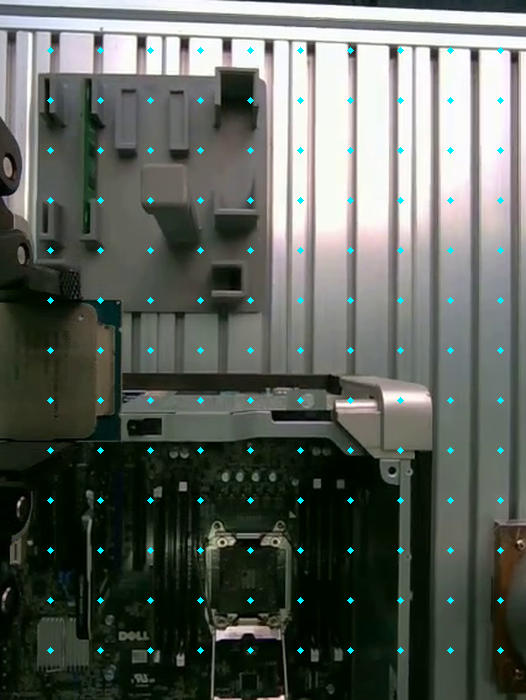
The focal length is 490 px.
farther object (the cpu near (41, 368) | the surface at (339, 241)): the surface at (339, 241)
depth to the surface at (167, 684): 43 centimeters
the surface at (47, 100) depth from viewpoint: 41 centimeters
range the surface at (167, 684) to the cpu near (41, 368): 40 centimeters
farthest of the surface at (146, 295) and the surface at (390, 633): the surface at (146, 295)
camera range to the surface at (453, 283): 47 centimeters
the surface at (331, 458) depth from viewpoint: 43 centimeters
